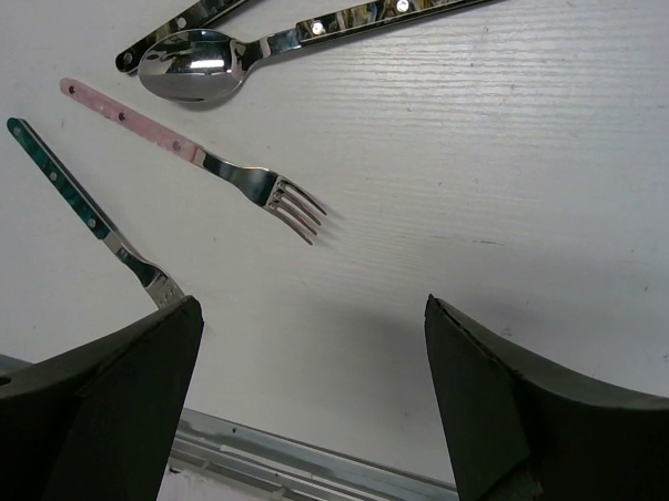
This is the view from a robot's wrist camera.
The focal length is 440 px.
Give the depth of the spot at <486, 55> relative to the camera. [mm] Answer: Approx. 222 millimetres.
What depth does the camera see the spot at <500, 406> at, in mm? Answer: Approx. 84 millimetres.
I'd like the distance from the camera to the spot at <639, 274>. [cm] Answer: Approx. 21.9 centimetres.
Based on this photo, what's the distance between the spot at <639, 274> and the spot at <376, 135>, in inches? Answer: Approx. 6.1 inches.
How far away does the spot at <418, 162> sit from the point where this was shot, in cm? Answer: Approx. 24.2 centimetres.
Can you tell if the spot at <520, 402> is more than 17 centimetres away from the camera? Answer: No.
